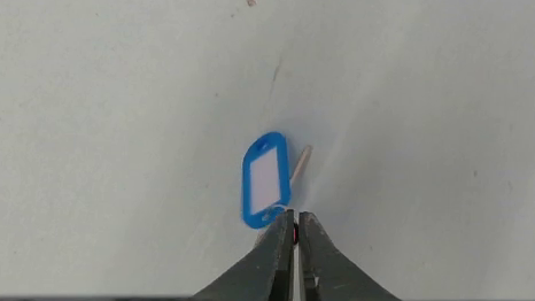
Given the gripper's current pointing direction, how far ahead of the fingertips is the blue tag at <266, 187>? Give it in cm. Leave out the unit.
2.9
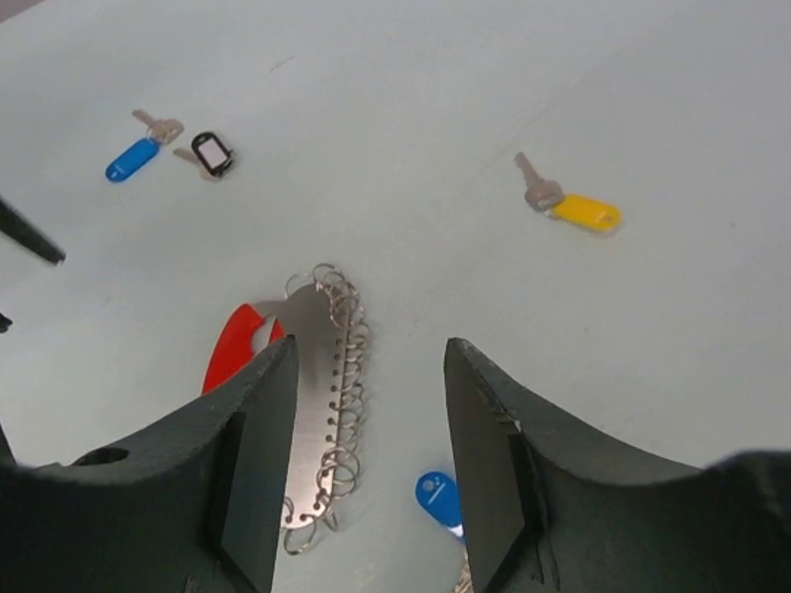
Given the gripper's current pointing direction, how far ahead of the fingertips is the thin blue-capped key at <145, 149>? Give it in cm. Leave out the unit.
29.0
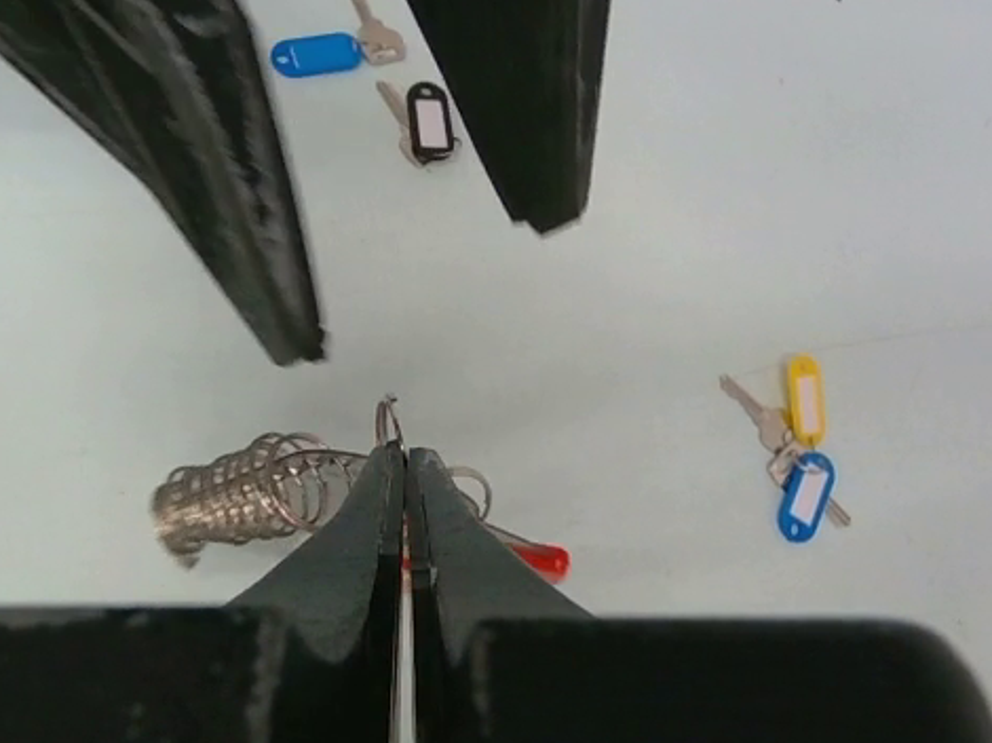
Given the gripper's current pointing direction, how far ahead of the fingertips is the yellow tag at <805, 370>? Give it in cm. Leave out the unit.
19.3
